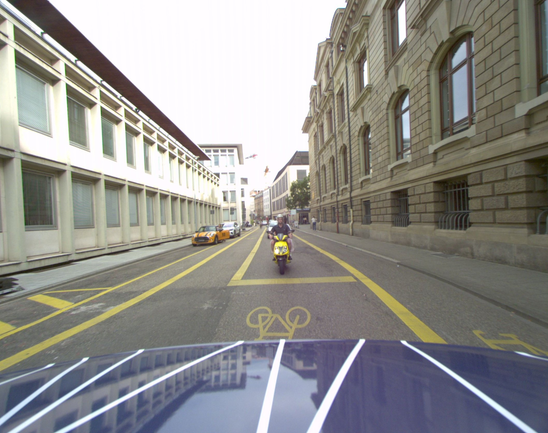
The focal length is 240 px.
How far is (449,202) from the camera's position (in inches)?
339

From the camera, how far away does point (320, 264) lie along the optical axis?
8.44 metres

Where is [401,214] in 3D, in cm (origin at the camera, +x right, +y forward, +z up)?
(656, 1175, 8)

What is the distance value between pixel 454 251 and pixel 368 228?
6.99 meters

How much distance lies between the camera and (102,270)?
9.04 metres

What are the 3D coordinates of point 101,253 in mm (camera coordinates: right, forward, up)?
(-8359, 11782, -1823)

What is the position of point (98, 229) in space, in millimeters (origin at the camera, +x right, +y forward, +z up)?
(-8645, 12011, -658)

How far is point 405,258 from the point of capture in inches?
329

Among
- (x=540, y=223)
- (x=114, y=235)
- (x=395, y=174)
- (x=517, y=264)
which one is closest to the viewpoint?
(x=540, y=223)

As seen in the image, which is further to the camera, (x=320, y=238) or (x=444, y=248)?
(x=320, y=238)

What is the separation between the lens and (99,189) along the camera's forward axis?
39.4ft

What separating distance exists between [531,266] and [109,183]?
16.7 m

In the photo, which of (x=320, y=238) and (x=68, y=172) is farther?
(x=320, y=238)

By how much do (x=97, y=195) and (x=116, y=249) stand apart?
2.94 m

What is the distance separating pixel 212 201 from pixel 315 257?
2598 centimetres

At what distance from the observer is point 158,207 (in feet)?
58.6

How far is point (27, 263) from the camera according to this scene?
8530 mm

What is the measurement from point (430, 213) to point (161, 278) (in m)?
9.89

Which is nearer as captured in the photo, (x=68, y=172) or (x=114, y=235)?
(x=68, y=172)

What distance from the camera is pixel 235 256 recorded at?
1120 cm

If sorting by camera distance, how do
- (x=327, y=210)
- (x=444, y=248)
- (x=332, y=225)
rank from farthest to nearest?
(x=327, y=210) > (x=332, y=225) > (x=444, y=248)

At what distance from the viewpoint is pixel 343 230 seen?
20.0 m

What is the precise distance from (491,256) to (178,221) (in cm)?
2129
